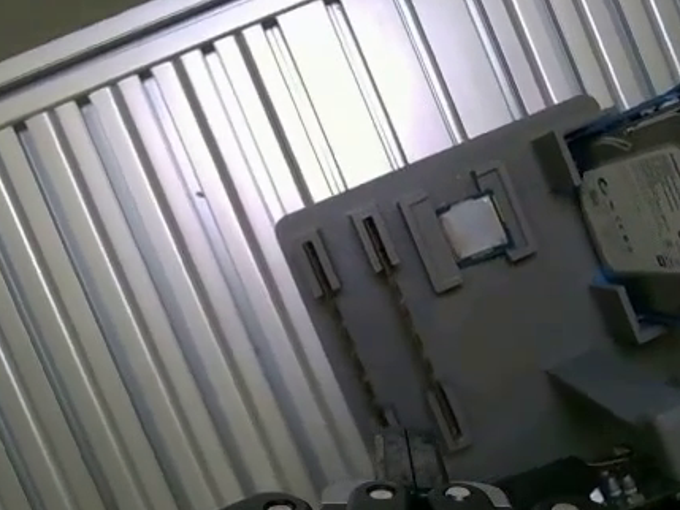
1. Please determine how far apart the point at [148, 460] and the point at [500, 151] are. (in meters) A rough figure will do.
~0.28 m
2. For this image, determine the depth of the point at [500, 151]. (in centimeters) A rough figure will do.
~37 cm
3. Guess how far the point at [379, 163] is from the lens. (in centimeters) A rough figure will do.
~37 cm
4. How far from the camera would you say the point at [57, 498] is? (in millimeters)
~378 mm
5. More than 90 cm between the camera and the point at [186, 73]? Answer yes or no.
no
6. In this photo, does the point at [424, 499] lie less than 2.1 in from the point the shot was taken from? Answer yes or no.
no
